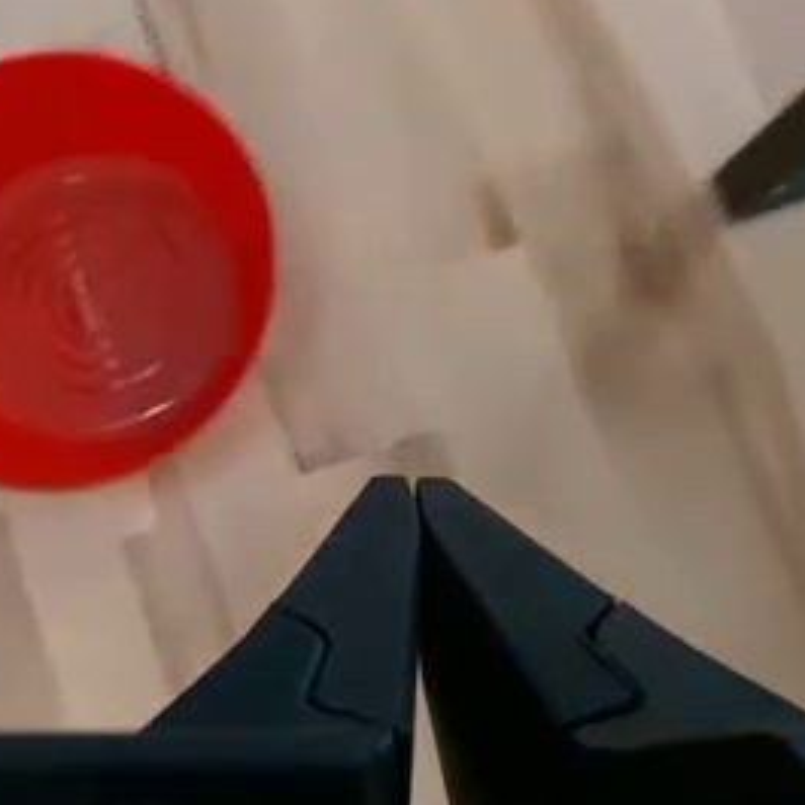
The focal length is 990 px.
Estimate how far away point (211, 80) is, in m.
0.310
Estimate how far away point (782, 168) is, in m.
0.256
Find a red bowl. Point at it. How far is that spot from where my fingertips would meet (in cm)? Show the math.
Where the fingertips would meet: at (434, 535), depth ≈ 10.9 cm
Red bowl: at (56, 244), depth ≈ 30.0 cm
Forward = object depth − fingertip depth = 30.0 − 10.9 = 19.1 cm
Right of the fingertips ≈ -9.6 cm
Down from the fingertips ≈ -5.6 cm
Total distance = √(forward² + right² + down²) = √(19.1² + (-9.6)² + (-5.6)²) = 22.1 cm
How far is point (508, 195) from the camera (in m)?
0.303
